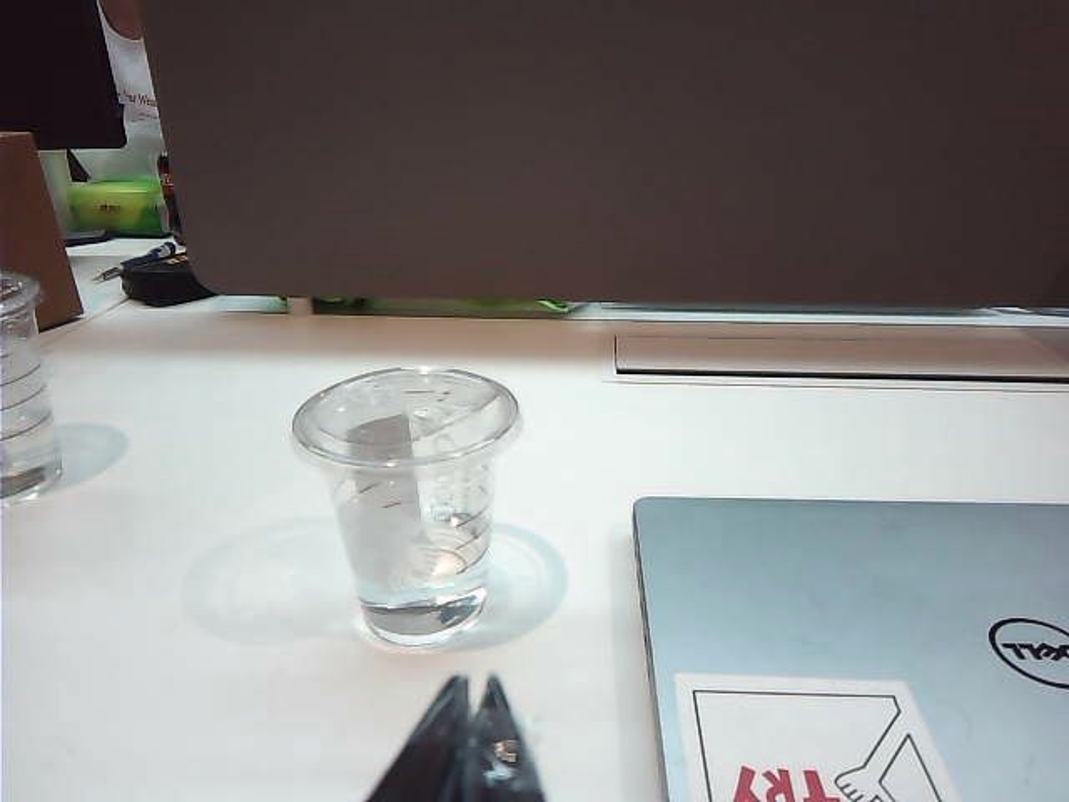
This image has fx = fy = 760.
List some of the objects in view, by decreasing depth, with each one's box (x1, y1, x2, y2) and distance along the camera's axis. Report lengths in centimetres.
- green container: [68, 177, 167, 236], 105.1 cm
- black monitor: [0, 0, 125, 150], 80.1 cm
- brown cardboard box: [0, 132, 82, 329], 68.1 cm
- black monitor: [145, 0, 1069, 307], 65.8 cm
- clear plastic cup: [0, 272, 62, 503], 44.6 cm
- silver laptop: [635, 498, 1069, 802], 33.5 cm
- clear plastic cup: [292, 368, 519, 647], 29.9 cm

